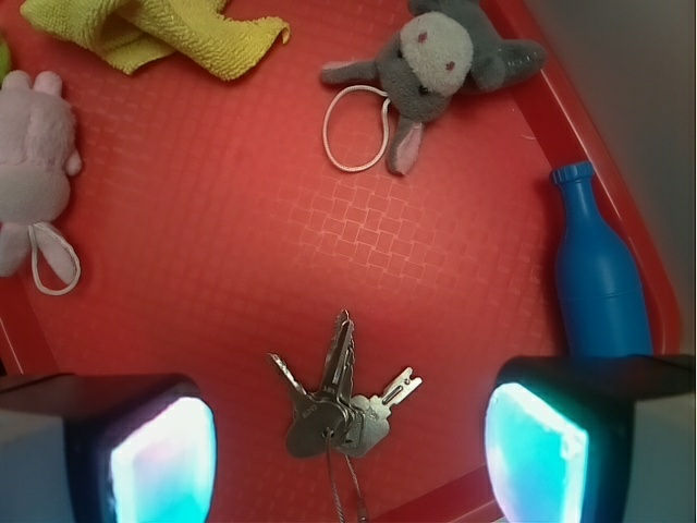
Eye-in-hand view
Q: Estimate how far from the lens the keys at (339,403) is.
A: 164 mm.
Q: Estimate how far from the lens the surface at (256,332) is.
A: 173 mm.
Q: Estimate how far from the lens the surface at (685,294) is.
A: 160 mm.
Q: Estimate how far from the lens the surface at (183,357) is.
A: 175 mm.
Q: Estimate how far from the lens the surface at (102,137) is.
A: 176 mm.
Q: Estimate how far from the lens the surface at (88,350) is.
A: 178 mm.
